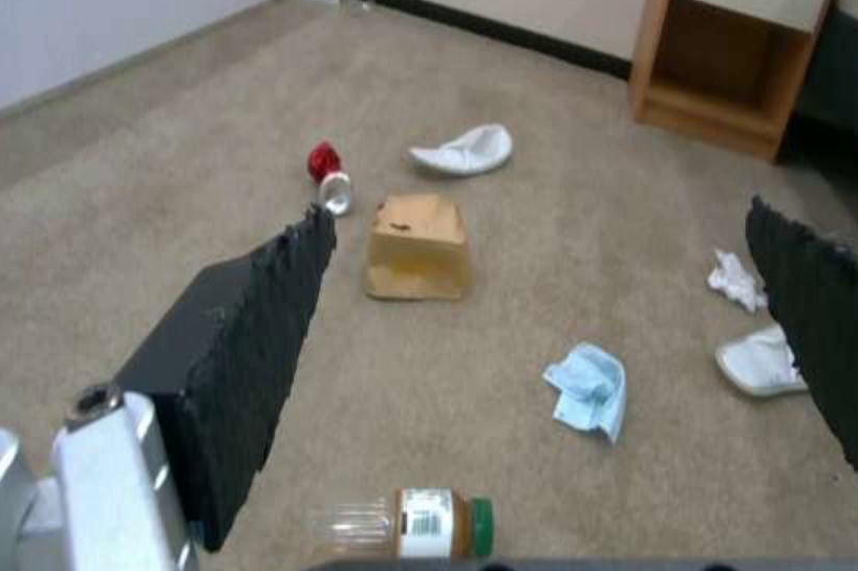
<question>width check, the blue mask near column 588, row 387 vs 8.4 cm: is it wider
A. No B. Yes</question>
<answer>B.</answer>
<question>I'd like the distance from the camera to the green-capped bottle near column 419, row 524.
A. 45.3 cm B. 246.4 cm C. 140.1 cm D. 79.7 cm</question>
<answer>A.</answer>
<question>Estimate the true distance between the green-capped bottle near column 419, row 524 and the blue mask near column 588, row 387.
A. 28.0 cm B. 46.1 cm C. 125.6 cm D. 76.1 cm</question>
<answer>A.</answer>
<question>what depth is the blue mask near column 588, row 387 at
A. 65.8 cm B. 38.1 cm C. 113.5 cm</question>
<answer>A.</answer>
